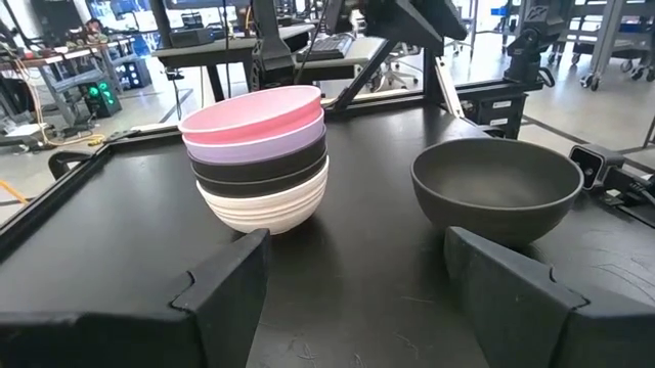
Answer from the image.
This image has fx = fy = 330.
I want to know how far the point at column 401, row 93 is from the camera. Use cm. 81.4 cm
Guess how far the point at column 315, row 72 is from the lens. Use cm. 107.7 cm
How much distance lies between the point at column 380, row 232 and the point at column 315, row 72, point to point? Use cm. 83.4 cm
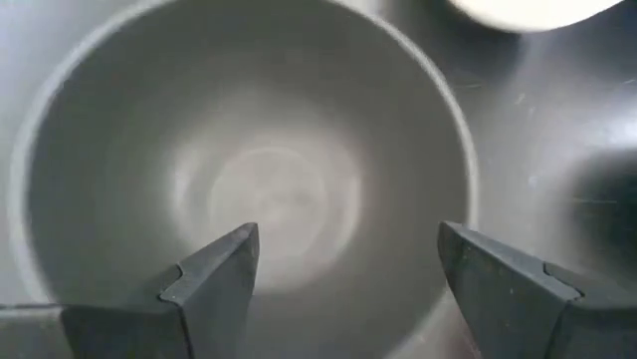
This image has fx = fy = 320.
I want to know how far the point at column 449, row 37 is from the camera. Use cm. 23.5 cm
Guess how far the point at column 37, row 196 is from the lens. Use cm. 11.7 cm
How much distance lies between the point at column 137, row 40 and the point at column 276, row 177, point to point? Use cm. 9.4 cm
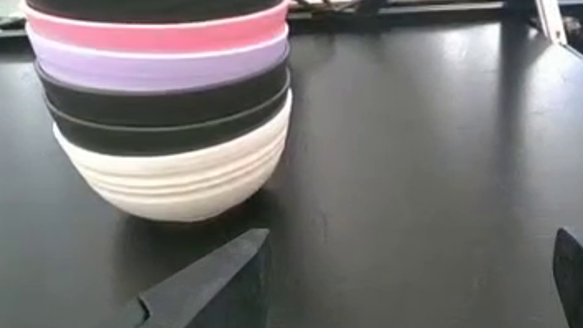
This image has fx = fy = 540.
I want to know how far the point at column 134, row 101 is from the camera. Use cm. 28.5 cm
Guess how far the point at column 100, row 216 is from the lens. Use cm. 39.3 cm
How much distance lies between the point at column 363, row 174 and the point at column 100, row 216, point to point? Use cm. 18.9 cm
